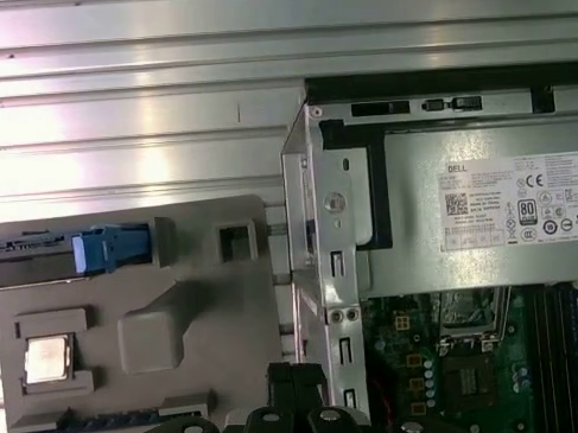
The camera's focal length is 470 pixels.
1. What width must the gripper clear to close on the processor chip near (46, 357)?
Approx. 34 millimeters.
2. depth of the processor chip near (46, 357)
Approx. 354 millimeters.
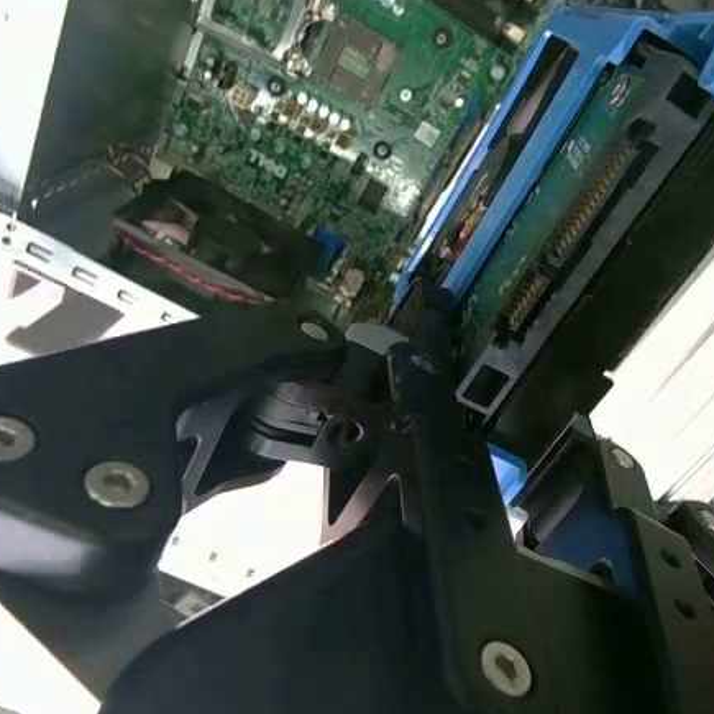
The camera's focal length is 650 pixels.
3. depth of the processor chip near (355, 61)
Approx. 390 millimeters.
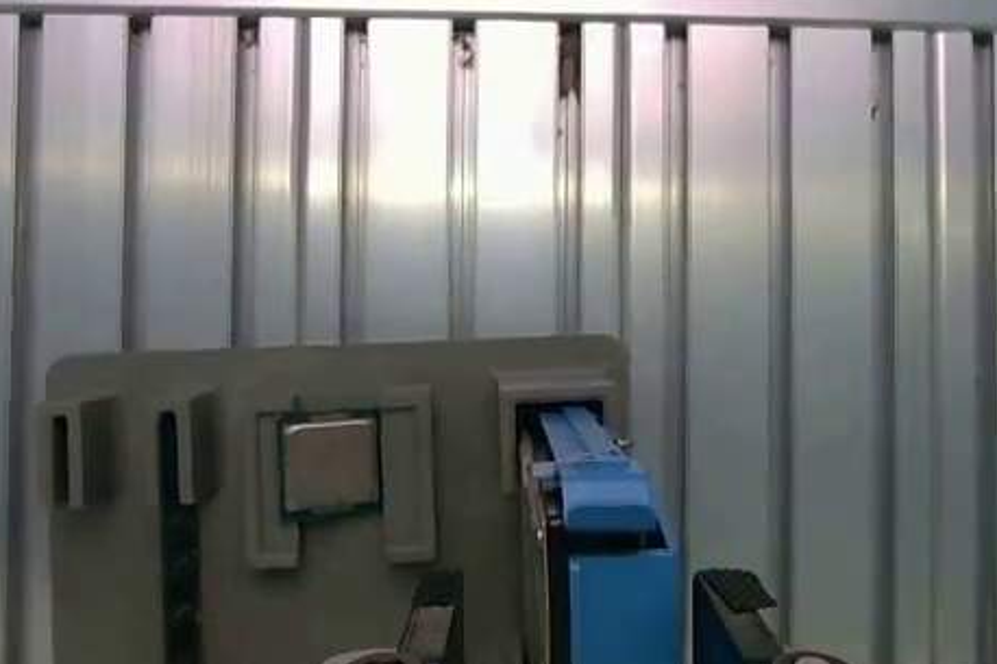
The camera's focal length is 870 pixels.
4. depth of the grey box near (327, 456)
Approx. 298 millimeters.
